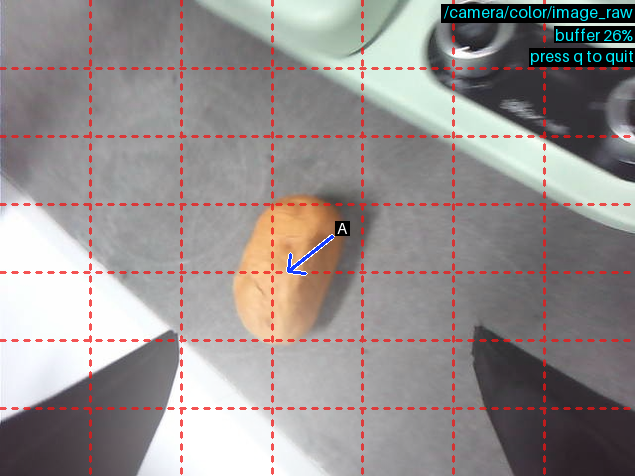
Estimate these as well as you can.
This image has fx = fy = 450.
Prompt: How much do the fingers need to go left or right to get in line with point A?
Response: Left: 0.8 inches.

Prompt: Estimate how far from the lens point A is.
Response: 9.8 inches.

